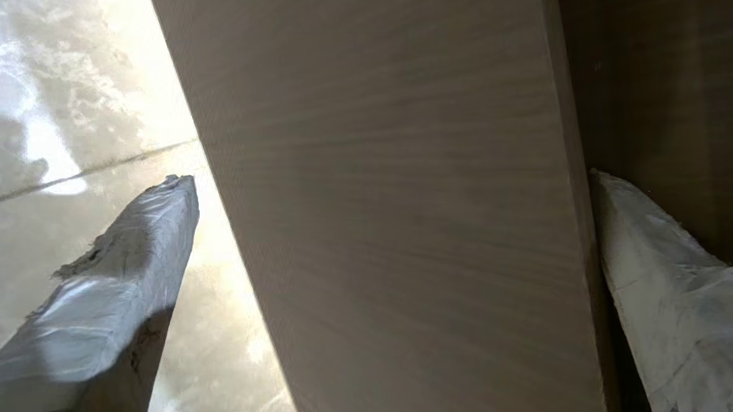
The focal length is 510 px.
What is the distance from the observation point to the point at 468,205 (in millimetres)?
148

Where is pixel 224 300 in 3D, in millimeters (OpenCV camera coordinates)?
(-146, 97, 517)

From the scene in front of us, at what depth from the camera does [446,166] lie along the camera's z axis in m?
0.150

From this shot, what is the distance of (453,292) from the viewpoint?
0.552 feet

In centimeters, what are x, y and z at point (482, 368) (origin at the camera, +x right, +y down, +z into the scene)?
(3.8, 5.5, 17.1)

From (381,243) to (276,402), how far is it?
17.09 inches

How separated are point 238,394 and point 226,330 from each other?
0.242 feet

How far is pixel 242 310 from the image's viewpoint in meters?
0.531

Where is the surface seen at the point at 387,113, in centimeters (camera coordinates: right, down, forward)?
(0.6, -2.9, 16.3)

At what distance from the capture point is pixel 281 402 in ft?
1.848

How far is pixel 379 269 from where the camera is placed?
0.661ft

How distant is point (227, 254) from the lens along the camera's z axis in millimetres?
524

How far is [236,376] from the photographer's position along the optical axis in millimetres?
529

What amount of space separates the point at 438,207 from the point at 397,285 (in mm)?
48

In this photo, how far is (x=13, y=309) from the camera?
1.448 feet
